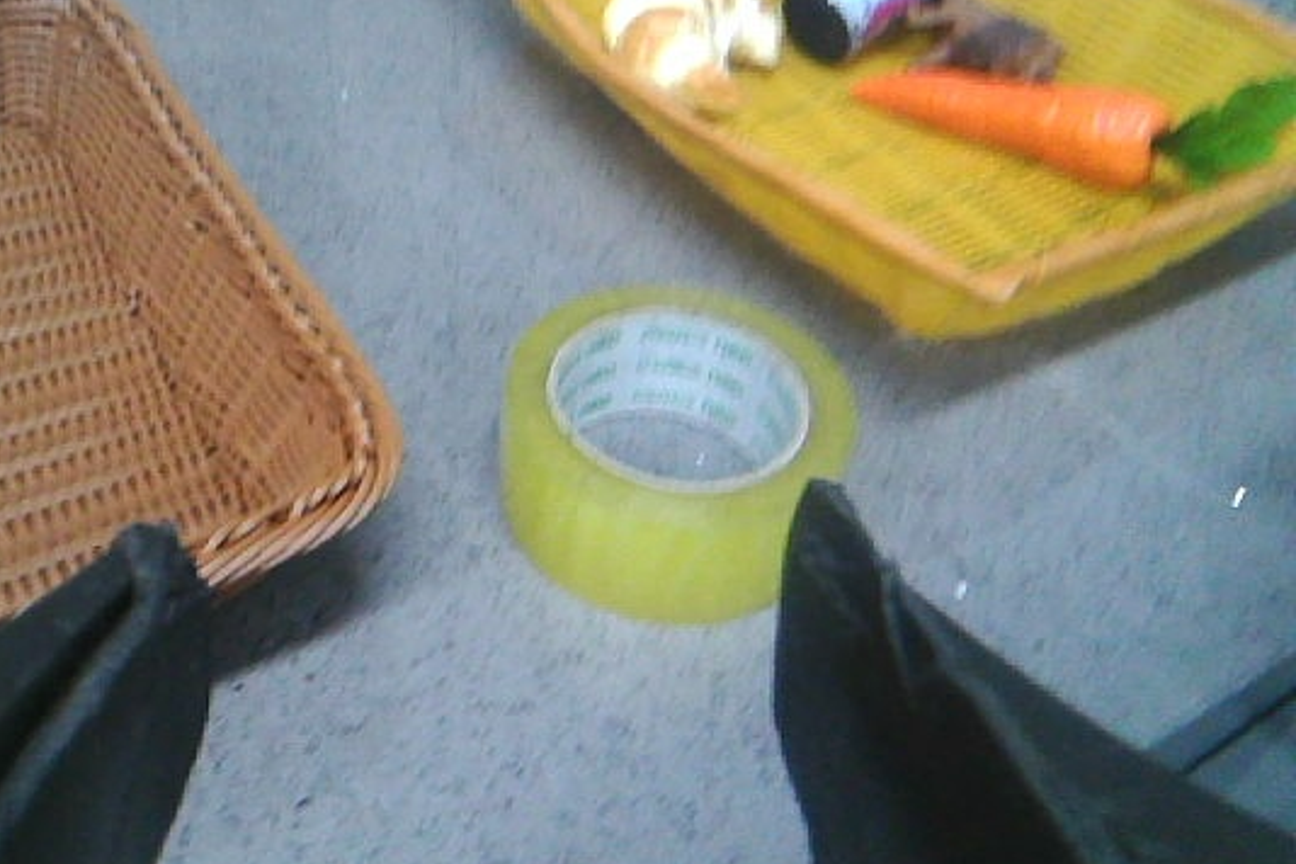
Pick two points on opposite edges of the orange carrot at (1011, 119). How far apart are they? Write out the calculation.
True size ≈ 13.5 cm
Edges: (854, 94), (1153, 143)
Size in pixels = √((1153 − 854)² + (143 − 94)²) = 303 px
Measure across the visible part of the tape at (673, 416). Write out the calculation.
True size ≈ 11.3 cm
Edges: (643, 618), (702, 293)
Size in pixels = √((702 − 643)² + (618 − 293)²) = 330 px
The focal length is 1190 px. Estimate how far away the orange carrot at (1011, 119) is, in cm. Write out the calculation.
Distance from the camera = focal length × true size / size in pixels = 1190 × 13.5 / 303 = 53.0 cm
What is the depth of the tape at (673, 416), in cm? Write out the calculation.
Distance from the camera = focal length × true size / size in pixels = 1190 × 11.3 / 330 = 40.7 cm
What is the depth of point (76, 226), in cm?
47.5
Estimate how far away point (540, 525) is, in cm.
36.6
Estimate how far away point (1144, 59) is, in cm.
58.4
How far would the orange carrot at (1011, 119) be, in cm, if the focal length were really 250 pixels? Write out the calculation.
Distance from the camera = focal length × true size / size in pixels = 250 × 13.5 / 303 = 11.1 cm
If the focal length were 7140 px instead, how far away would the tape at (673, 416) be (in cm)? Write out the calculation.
Distance from the camera = focal length × true size / size in pixels = 7140 × 11.3 / 330 = 244.5 cm
